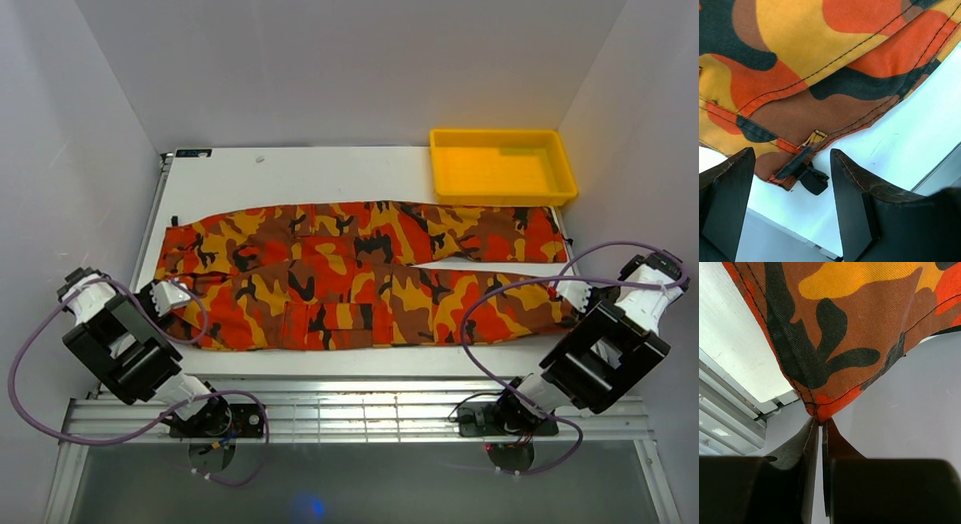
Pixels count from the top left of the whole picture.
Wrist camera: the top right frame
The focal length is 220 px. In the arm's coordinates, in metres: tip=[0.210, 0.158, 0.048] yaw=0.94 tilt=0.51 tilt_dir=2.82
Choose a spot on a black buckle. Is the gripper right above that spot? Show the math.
Black buckle: pixel (812, 177)
Spot straight below the gripper: (797, 139)
Offset right in the picture: about 0.012 m
Offset up in the picture: about -0.036 m
Picture right, in the arm's axes = (cos(yaw), sin(yaw)) = (cos(0.94), sin(0.94)) = (0.590, 0.808)
Picture up, in the arm's axes = (-sin(yaw), cos(yaw)) = (-0.808, 0.590)
Move = offset right * picture right + offset up * picture up = 0.012 * (0.590, 0.808) + (-0.036) * (-0.808, 0.590) = (0.036, -0.012) m
Target = tip + move = (0.210, 0.158) + (0.036, -0.012) = (0.246, 0.146) m
Distance to move = sqrt(0.036^2 + (-0.012)^2) = 0.038 m
Lined up (within 0.02 m)? 0.038 >= 0.02, so no
